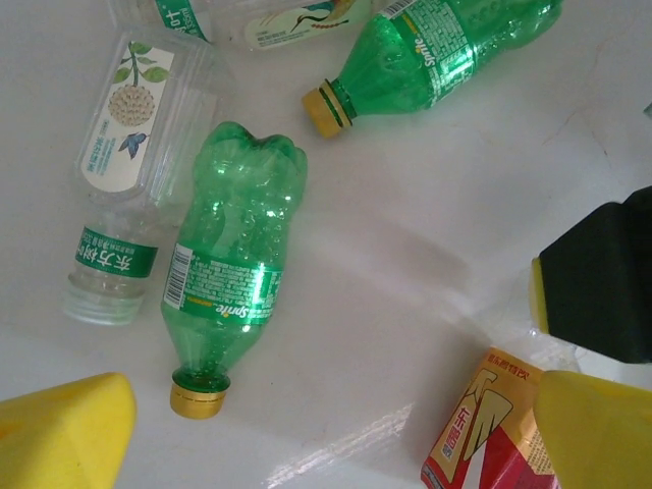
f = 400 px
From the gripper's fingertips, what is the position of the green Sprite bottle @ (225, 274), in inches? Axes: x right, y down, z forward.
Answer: (-2.0, -0.8, 4.1)
